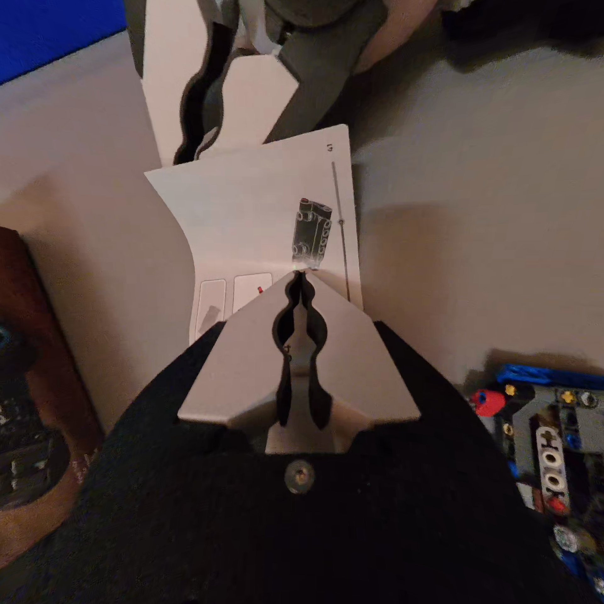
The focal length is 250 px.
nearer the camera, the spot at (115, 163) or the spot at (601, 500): The spot at (601, 500).
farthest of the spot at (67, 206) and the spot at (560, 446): The spot at (67, 206).
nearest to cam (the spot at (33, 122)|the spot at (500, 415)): The spot at (500, 415).
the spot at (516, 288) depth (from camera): 14 centimetres.
